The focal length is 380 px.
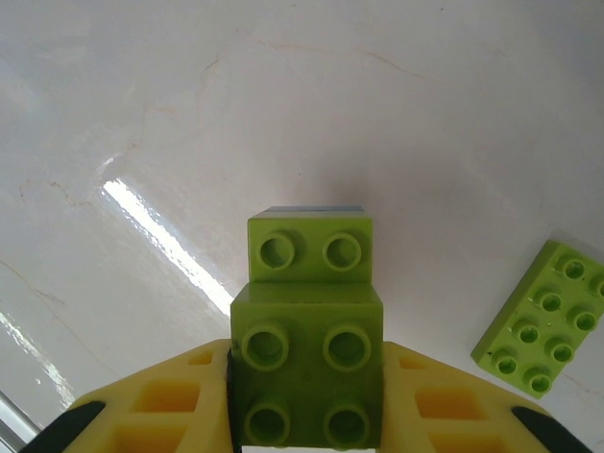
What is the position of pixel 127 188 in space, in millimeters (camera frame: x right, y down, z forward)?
(-82, -18, 176)

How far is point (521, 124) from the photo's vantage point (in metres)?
0.158

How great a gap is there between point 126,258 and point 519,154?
18.5 centimetres

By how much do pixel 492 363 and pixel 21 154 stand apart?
9.31 inches

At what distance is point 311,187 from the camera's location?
0.169 m

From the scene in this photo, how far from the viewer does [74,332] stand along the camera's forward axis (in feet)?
0.620

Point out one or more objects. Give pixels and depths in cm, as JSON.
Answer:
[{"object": "flat lime green brick", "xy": [542, 319], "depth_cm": 16.0}]

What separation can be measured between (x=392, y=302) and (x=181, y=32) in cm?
15.3

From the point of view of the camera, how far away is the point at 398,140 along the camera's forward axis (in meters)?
0.163

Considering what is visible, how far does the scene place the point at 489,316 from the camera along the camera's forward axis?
171mm

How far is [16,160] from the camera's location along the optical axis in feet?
0.588

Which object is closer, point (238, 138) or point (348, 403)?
point (348, 403)

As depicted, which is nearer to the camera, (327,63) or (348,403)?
(348,403)

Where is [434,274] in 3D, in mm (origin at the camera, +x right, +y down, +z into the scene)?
(60, 22, 170)

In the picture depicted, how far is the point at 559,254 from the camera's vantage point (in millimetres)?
156

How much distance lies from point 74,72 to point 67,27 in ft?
0.064

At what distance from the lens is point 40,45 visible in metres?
0.171
